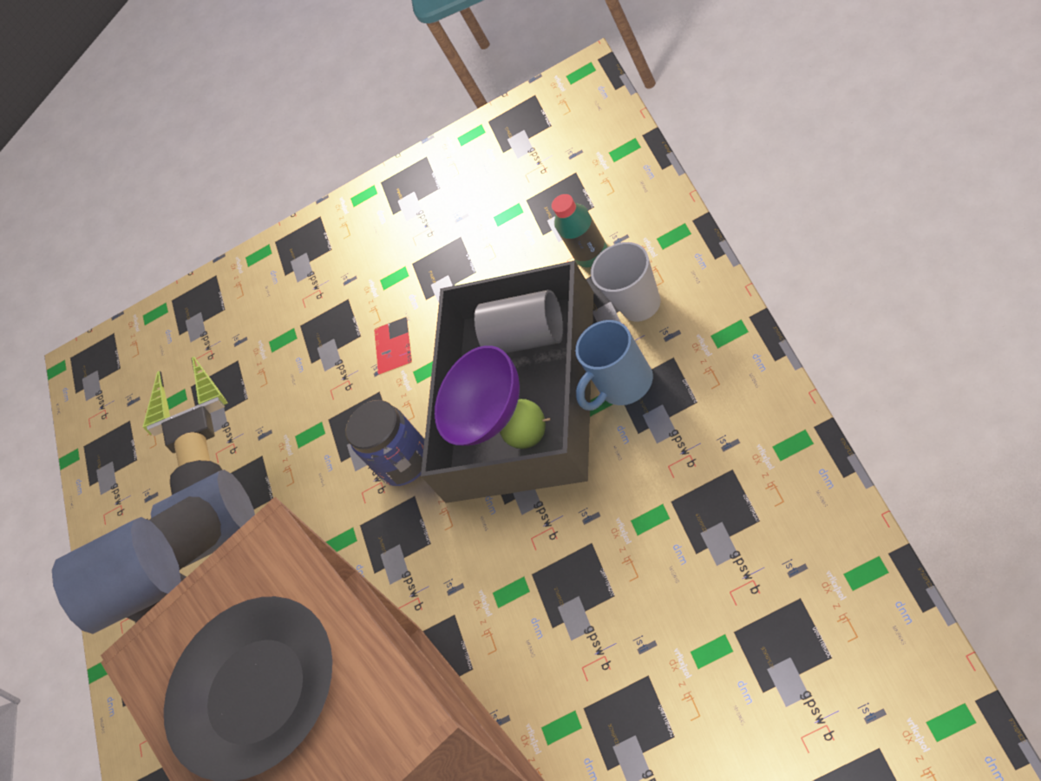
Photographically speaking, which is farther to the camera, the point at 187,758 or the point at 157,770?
the point at 157,770

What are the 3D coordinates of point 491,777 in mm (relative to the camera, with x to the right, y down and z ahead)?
(-28, 375, 1402)

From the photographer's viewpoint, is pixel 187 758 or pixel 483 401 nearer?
pixel 187 758

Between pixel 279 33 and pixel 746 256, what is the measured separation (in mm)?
1760

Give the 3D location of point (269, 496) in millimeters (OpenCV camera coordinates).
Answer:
(-353, 149, 2034)

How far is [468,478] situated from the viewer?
1850mm

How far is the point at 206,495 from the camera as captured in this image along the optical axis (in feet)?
6.153

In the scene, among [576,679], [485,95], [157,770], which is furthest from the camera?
[485,95]

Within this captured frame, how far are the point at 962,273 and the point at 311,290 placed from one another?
135.0 cm

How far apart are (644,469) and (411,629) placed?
1.155 feet

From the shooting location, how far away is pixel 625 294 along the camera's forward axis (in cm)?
187.8

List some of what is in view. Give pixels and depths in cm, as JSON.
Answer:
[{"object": "cup", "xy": [625, 273], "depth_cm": 194.8}, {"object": "mug", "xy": [520, 322], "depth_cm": 189.7}]

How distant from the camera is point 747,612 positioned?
5.445 ft

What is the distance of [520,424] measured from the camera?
1.852 m

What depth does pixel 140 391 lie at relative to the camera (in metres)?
2.252

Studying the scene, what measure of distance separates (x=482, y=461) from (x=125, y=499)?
22.96 inches

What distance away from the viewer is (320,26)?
4.106 metres

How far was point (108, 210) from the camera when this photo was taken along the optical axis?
4038 mm
